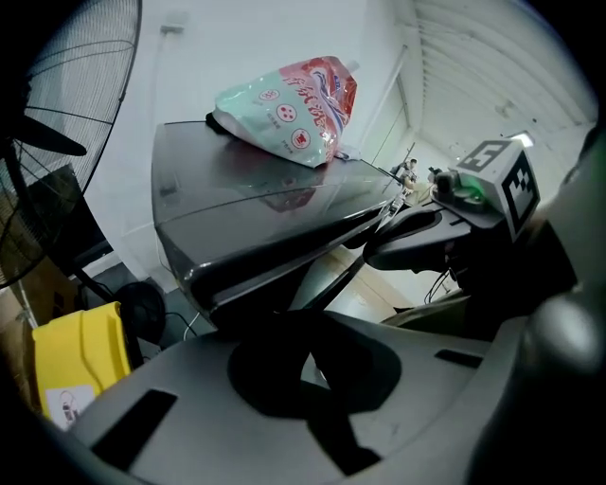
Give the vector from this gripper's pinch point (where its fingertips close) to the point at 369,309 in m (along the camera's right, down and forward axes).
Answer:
(0.650, 0.651, 1.219)

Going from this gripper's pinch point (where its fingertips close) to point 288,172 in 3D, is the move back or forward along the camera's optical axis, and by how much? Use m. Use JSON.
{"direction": "forward", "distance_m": 0.029}

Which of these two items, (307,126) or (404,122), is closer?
(307,126)

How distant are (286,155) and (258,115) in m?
0.056

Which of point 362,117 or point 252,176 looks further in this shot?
point 362,117

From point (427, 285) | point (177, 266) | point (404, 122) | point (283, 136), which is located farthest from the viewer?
point (404, 122)

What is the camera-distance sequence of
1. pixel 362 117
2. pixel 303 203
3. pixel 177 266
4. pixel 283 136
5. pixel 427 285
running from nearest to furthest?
pixel 177 266 < pixel 303 203 < pixel 283 136 < pixel 362 117 < pixel 427 285

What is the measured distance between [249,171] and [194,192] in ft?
0.174

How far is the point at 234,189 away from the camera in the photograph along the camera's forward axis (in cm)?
10.0

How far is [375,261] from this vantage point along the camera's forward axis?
131mm

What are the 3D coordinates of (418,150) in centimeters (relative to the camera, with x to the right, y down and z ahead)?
(324.3, -264.1, 304.7)

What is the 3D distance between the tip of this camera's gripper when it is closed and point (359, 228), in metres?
0.085

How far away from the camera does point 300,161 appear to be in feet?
0.536

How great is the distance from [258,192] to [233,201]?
2.1 centimetres

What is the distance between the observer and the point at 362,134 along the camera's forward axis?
1448 millimetres

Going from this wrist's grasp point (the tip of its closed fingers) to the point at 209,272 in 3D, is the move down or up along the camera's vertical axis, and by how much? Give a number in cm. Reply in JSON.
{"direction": "up", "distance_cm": 3.9}

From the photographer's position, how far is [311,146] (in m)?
0.153

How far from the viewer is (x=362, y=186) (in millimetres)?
186

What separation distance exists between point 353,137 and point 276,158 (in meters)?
1.760

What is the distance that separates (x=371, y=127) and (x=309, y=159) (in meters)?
2.026

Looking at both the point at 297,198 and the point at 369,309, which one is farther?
the point at 369,309

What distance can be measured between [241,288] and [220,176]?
0.095 meters

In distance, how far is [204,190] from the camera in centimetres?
9.1

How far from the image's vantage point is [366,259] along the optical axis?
5.46 inches

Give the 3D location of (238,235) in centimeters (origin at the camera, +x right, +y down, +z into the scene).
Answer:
(-3.1, -0.3, 6.2)

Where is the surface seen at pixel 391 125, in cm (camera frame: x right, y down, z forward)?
(175.0, -239.1, 218.5)

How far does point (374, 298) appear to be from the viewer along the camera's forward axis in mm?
1437
